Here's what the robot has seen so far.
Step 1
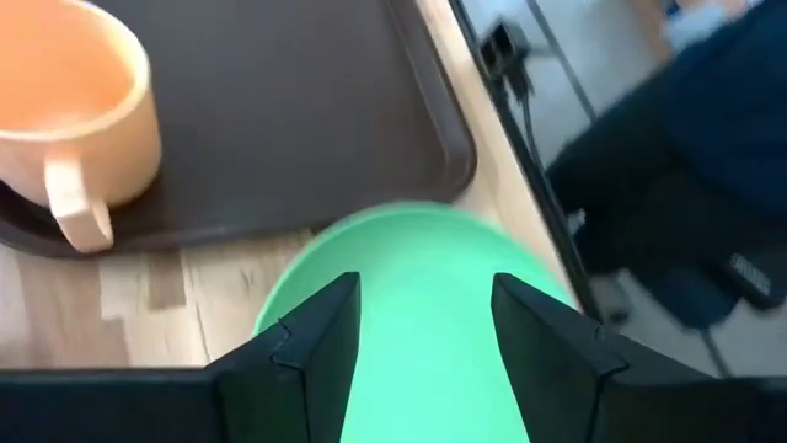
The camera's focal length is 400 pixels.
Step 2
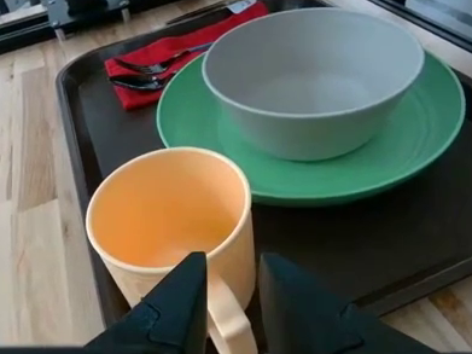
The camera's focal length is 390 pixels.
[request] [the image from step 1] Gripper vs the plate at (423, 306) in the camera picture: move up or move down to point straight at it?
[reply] Down
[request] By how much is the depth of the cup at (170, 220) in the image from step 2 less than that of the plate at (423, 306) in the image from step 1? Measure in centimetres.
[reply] 4.6 centimetres
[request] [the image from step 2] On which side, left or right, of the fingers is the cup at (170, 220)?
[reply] Left
